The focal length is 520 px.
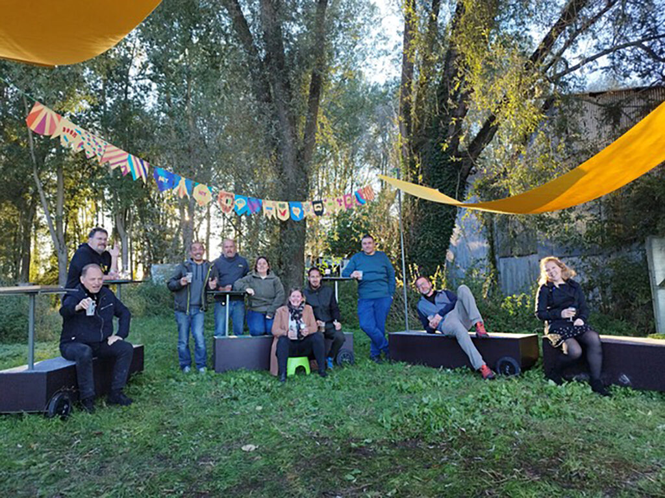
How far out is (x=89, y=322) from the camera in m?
3.84

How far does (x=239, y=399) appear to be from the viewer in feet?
13.0

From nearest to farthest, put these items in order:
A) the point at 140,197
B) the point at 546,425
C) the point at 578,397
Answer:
the point at 546,425 → the point at 578,397 → the point at 140,197

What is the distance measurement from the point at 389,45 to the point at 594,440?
748 cm

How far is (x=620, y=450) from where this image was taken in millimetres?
2635

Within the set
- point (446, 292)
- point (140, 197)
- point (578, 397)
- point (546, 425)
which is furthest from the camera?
point (140, 197)

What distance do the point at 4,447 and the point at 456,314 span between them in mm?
3605

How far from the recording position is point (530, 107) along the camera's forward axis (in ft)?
21.6

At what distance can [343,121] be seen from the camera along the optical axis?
12875mm

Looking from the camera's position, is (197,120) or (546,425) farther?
(197,120)

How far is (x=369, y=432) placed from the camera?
9.98 feet

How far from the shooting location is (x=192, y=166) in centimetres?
926

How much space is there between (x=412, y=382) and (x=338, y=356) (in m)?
1.27

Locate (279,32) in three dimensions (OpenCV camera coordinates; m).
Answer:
(-0.83, -3.38, 8.20)

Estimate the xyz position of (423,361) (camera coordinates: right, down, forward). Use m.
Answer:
(0.89, 1.11, 5.16)

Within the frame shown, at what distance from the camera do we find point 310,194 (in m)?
8.77

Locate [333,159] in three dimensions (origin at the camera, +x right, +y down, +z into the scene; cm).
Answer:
(3, -233, 1359)

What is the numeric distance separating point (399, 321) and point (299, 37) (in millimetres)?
4769

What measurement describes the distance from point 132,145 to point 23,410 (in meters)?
12.7

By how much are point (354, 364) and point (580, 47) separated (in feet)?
18.1

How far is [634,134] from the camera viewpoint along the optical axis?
335 centimetres

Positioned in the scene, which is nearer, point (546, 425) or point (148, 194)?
point (546, 425)

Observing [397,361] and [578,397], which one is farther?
[397,361]
